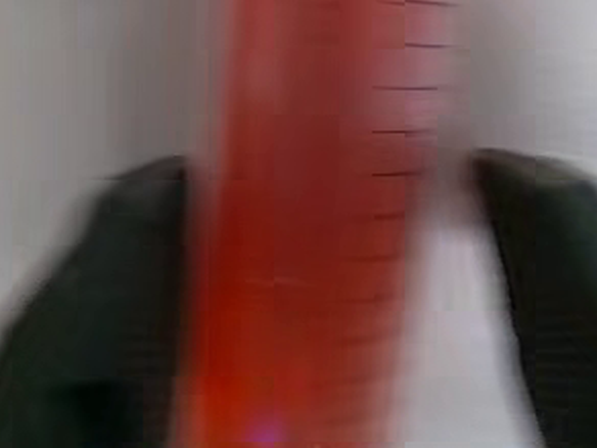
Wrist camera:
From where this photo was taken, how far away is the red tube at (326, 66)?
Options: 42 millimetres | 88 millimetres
88 millimetres

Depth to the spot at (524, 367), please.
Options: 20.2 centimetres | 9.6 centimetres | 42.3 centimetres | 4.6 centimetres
9.6 centimetres

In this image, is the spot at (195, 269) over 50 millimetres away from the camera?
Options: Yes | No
Yes

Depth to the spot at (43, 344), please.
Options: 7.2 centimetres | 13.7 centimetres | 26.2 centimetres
7.2 centimetres

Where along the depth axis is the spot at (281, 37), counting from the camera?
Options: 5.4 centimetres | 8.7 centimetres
8.7 centimetres

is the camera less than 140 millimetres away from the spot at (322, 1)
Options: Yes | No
Yes

